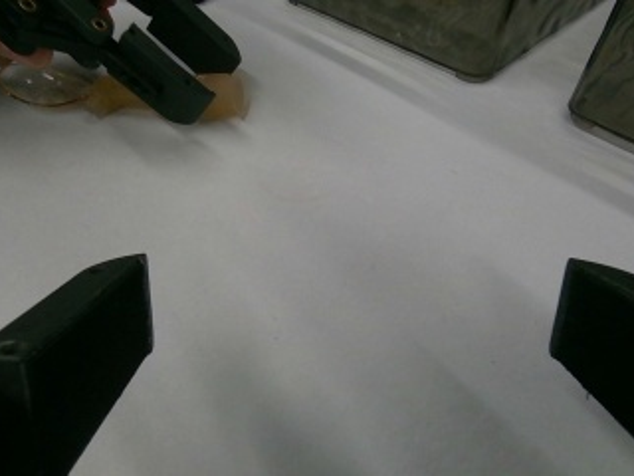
If you stretched a string from the spot at pixel (571, 151) straight to the spot at pixel (319, 235), how long would it be, in cm? No need to be exact. Don't use digits. Eleven centimetres
Quick one: the spot at pixel (621, 244) or the spot at pixel (92, 350), which is farther out from the camera? The spot at pixel (621, 244)
Is the spot at pixel (319, 235) or the spot at pixel (470, 306) the nearer one? The spot at pixel (470, 306)
Say how far the spot at pixel (621, 244) is from the spot at pixel (161, 215). Give it in cm. No need to be exact. Don't use digits. Sixteen centimetres
Roughly how far is the spot at pixel (92, 350) from the spot at pixel (470, 306) in the actual scene, in cm? No need to be exact. Don't use digits. Eleven centimetres
What's the distance from my viewpoint to the spot at pixel (571, 151), in cm? No need to be exact. Don't use digits. Seventeen centimetres
